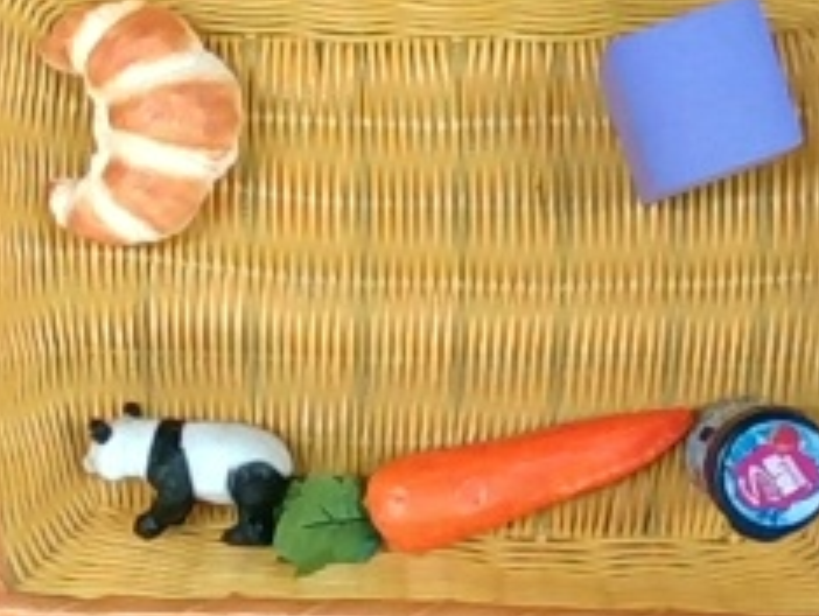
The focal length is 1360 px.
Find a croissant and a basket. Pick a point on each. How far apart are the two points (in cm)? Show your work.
Croissant: pixel (166, 96), depth ≈ 53.0 cm
Basket: pixel (428, 260), depth ≈ 58.3 cm
Offset across the image ≈ 11.8 cm
Depth offset = 58.3 - 53.0 = 5.3 cm
Total distance = √(offset across the image² + depth offset²) = √(11.8² + 5.3²) = 12.9 cm
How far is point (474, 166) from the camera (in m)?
0.577
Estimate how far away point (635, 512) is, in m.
0.587
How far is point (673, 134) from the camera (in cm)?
51.0
